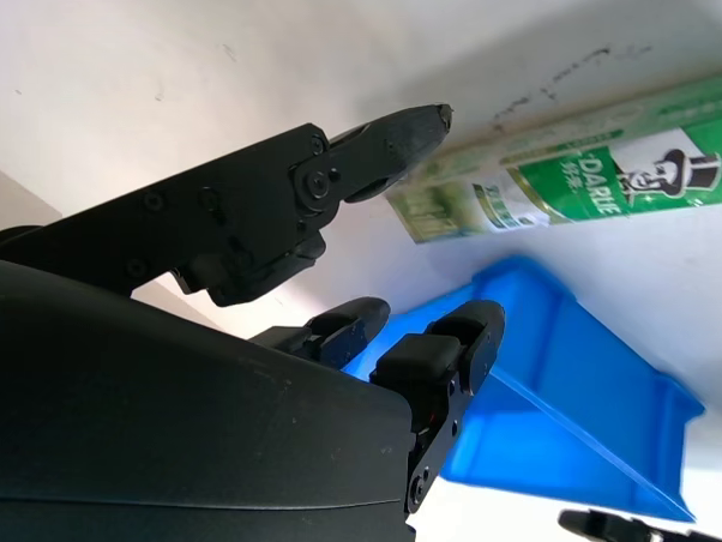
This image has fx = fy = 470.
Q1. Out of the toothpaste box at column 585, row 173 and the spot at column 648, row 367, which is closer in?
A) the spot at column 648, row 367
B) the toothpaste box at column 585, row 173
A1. B

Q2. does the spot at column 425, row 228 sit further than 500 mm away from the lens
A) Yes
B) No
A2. B

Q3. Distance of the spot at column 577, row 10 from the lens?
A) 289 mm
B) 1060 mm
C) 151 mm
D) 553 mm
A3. C

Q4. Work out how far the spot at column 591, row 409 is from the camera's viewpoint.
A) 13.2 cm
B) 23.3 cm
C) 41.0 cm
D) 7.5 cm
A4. B

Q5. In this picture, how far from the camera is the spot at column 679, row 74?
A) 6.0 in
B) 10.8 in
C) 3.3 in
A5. A

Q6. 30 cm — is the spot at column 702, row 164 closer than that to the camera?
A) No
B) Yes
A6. B

